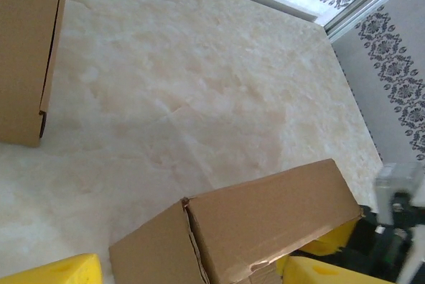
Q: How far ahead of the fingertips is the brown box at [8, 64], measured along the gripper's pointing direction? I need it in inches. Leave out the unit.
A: 6.5
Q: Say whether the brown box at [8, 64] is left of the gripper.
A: yes
